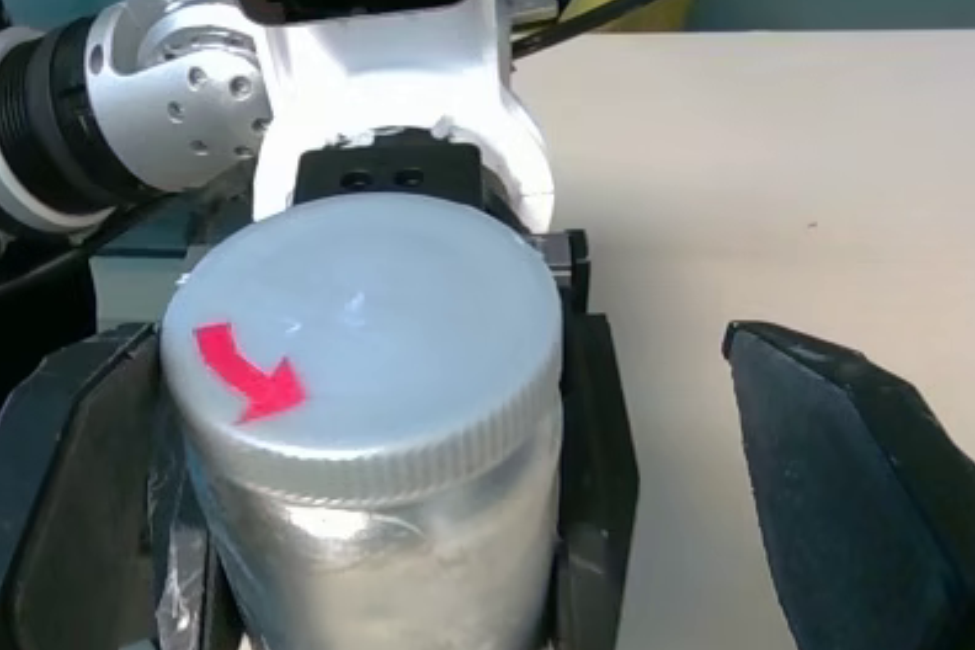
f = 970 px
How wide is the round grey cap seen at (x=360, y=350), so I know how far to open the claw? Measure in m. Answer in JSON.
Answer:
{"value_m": 0.052}
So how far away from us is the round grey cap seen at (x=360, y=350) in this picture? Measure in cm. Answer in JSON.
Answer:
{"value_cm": 12.4}
